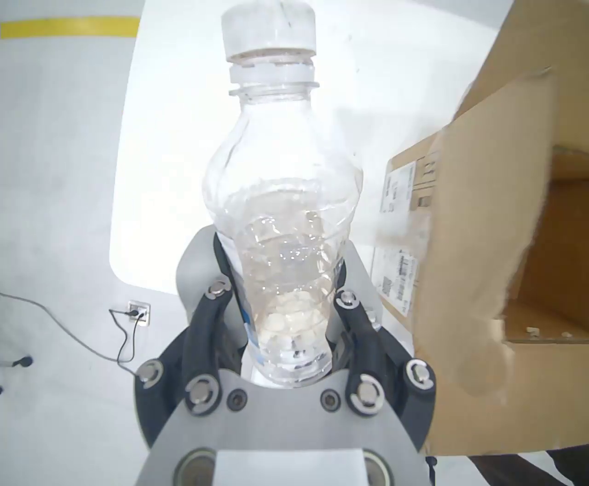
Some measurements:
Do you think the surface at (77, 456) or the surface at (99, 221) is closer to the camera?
surface at (99, 221)
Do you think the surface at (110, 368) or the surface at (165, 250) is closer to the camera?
surface at (165, 250)
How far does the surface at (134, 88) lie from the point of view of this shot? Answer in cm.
37.1
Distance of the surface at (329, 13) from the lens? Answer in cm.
34.4
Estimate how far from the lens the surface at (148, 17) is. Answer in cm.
35.1
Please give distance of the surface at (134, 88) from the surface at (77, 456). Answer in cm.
209.9
